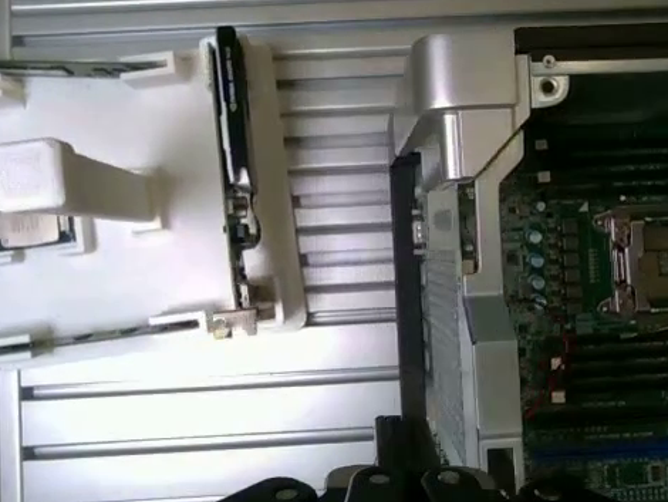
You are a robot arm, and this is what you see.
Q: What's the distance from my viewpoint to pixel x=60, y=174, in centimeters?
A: 23.4 cm
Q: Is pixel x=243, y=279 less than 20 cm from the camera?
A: No
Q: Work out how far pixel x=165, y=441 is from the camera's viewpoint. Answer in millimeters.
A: 384 mm
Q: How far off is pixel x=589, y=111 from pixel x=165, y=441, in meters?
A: 0.349 m
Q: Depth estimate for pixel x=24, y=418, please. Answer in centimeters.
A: 38.7 cm
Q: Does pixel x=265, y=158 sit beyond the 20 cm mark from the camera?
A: Yes
